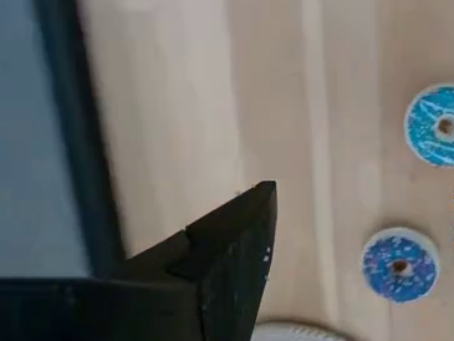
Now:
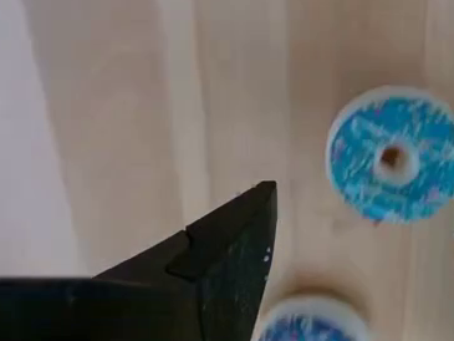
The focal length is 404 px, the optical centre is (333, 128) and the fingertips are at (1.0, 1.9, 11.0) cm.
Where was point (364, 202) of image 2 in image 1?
[429, 152]
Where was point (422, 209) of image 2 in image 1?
out of view
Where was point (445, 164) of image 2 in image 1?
out of view
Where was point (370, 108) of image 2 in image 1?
[430, 94]
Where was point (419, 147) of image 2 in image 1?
out of view
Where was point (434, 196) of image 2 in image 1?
out of view
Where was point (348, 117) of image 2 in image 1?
[417, 100]
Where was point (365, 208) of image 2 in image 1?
[430, 156]
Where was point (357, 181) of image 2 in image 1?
[425, 138]
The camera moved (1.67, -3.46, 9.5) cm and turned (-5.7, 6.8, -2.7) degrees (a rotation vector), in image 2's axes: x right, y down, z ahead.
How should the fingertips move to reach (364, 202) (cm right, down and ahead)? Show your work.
In image 1: (429, 152)
Lens distortion: small
Without the rotation = (429, 152) rotated by (5.7, -6.8, 2.7) degrees = (379, 115)
Shift in y = 115 − 202 = -87 px
Pixels from centre = 115 − 128 = -13 px
Depth = (focal length × move down − pixels from centre × move ahead) ÷ shift = (404 × (-3.46) − (-13) × 9.5) ÷ (-87) = (-1397.84 − (-123.5)) ÷ (-87) = -1274.34 ÷ (-87) = 14.6 cm
Right of the camera = (x − centre x) × depth ÷ focal length = (364 − 333) × 14.6 ÷ 404 = 1.1 cm
Down from the camera = (y − centre y) × depth ÷ focal length = (202 − 128) × 14.6 ÷ 404 = 2.7 cm
Offset = (right, down, depth) − fingertips = (1.1, 2.7, 14.6) − (1.0, 1.9, 11.0) = (0.1, 0.8, 3.6) cm
Between the fingers? no
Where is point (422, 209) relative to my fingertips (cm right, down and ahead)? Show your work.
In image 1: out of view, so can't triangulate
Estimated depth ≈ 14.2 cm
Right of the camera = (x − centre x) × depth ÷ focal length = (422 − 333) × 14.2 ÷ 404 = 3.1 cm
Down from the camera = (y − centre y) × depth ÷ focal length = (209 − 128) × 14.2 ÷ 404 = 2.8 cm
Offset = (right, down, depth) − fingertips = (3.1, 2.8, 14.2) − (1.0, 1.9, 11.0) = (2.1, 0.9, 3.2) cm
Between the fingers? no
